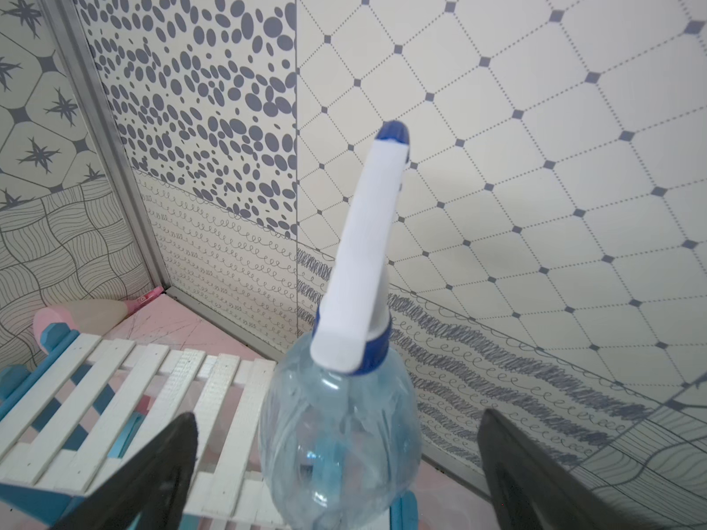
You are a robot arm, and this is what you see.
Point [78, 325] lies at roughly 49 centimeters from the camera.
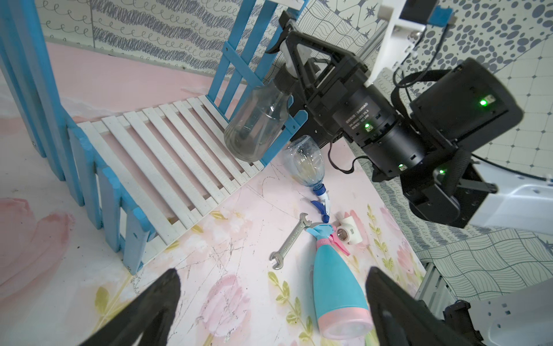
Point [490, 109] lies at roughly 17 centimeters from the camera.
